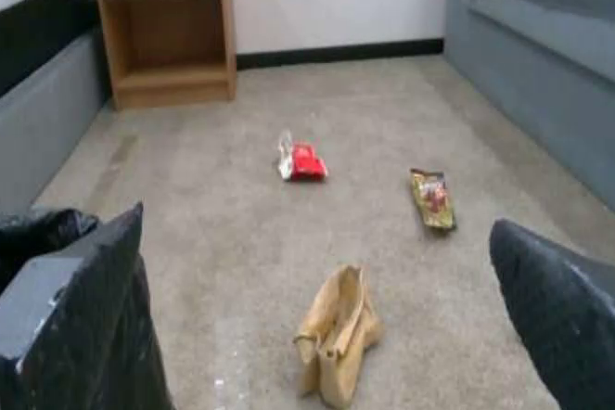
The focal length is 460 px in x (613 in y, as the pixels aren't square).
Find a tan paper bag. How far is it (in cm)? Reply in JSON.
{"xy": [338, 335], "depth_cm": 63.3}
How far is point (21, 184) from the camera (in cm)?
101.0
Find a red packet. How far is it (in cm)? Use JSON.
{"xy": [301, 163], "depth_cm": 106.4}
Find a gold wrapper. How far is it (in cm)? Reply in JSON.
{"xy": [433, 199], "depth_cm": 95.5}
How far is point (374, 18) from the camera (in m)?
1.75
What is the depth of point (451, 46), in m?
1.69
